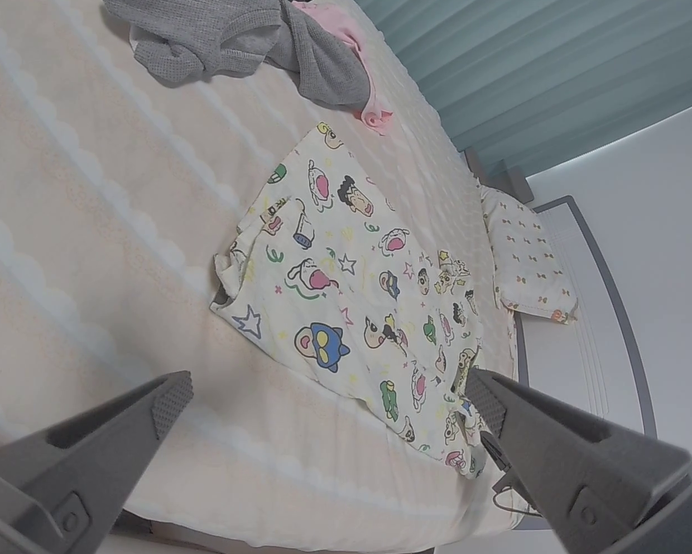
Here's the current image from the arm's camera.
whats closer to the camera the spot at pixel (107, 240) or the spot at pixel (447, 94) spot at pixel (107, 240)
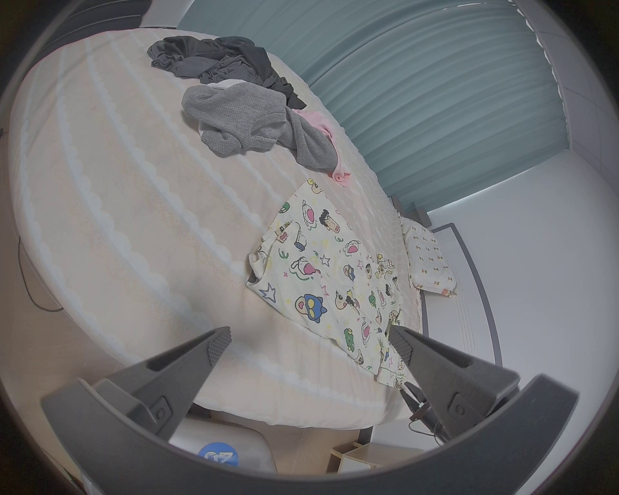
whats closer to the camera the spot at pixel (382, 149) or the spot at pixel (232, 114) spot at pixel (232, 114)
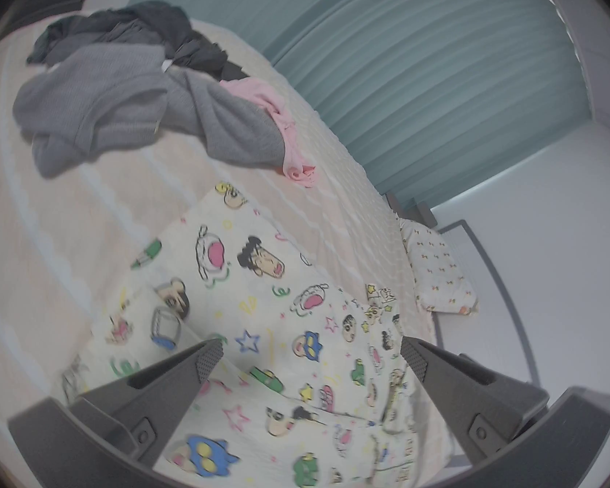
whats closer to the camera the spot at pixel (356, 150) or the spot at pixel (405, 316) spot at pixel (405, 316)
